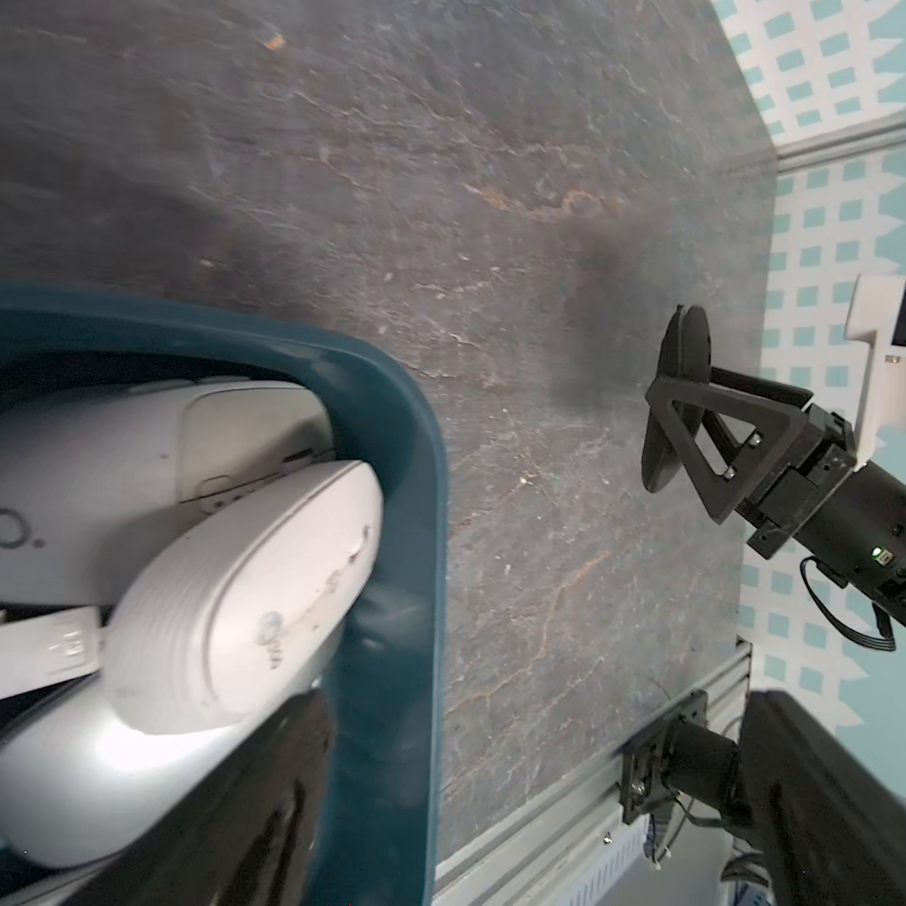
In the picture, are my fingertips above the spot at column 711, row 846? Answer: Yes.
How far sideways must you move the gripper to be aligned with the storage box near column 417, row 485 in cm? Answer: left 4.4
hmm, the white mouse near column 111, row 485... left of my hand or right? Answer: left
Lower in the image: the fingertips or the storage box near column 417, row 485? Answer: The fingertips.
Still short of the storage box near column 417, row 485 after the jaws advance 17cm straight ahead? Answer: No.
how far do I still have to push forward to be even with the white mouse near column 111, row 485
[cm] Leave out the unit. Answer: 5.7
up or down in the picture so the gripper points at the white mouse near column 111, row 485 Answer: up
